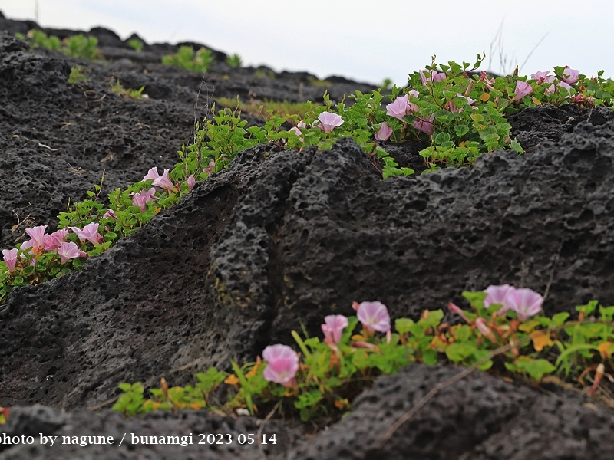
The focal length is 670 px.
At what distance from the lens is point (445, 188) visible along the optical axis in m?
3.19

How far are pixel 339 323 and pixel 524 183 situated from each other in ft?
3.74

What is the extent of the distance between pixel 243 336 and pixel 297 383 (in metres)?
0.40

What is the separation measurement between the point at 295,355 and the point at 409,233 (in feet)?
2.87

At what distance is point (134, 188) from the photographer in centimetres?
437

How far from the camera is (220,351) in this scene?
2.94 m

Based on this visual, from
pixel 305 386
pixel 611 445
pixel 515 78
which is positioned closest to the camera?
pixel 611 445

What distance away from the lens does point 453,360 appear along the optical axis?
7.93 ft

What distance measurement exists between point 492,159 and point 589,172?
0.44 m

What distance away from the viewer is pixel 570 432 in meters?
2.08

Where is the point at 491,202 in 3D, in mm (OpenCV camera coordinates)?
(834, -127, 3027)

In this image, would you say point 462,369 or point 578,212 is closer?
point 462,369

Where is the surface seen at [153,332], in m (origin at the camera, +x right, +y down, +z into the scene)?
(-0.80, 0.53, 3.52)

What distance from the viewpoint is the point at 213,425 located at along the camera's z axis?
2.40m

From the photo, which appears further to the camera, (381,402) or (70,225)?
(70,225)

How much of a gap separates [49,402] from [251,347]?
1.32 meters

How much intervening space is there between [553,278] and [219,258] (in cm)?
146

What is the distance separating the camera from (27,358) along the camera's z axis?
3.84m

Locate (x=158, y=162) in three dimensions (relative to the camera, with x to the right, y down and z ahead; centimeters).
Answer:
(-130, -59, 592)

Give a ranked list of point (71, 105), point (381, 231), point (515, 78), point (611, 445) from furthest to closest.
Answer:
point (71, 105), point (515, 78), point (381, 231), point (611, 445)

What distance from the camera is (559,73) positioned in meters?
4.45

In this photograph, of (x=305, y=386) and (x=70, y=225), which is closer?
(x=305, y=386)

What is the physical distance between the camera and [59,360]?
3.72 metres
